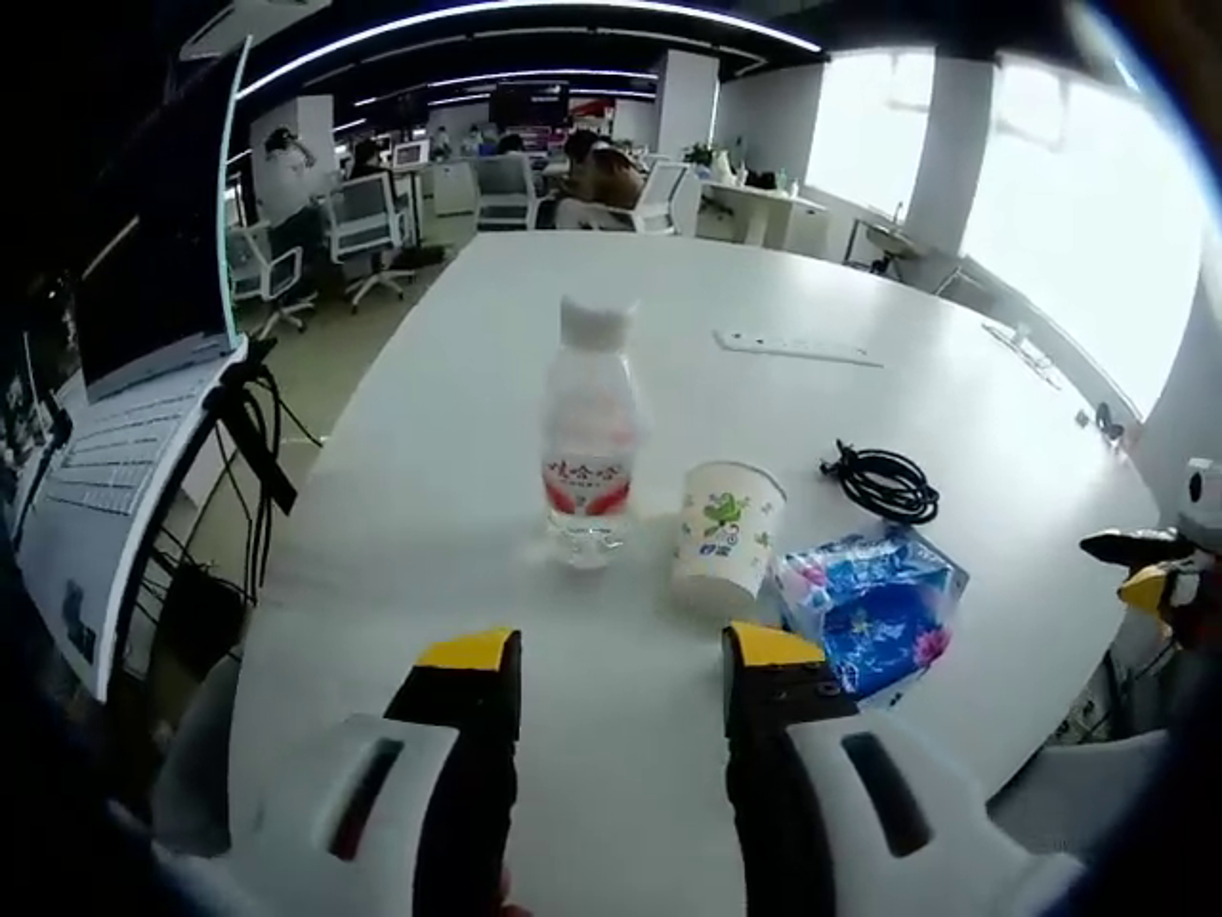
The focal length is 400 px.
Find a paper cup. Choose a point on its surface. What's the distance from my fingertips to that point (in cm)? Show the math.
Where the fingertips would meet: pixel (615, 611), depth ≈ 12.4 cm
Paper cup: pixel (726, 530), depth ≈ 22.6 cm
Ahead = object depth - fingertip depth = 22.6 - 12.4 = 10.2 cm
Right of the fingertips ≈ 6.2 cm
Down from the fingertips ≈ -0.7 cm
Straight-line distance = sqrt(ahead^2 + right^2 + down^2) = sqrt(10.2^2 + 6.2^2 + (-0.7)^2) = 12.0 cm
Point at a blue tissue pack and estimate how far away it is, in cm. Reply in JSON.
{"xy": [871, 600], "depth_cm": 21.2}
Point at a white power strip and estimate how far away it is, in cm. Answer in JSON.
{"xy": [797, 346], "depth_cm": 52.9}
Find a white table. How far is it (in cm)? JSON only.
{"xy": [476, 344], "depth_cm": 46.1}
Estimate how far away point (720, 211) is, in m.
4.077
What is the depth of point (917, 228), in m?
2.079
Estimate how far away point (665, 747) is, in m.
0.180
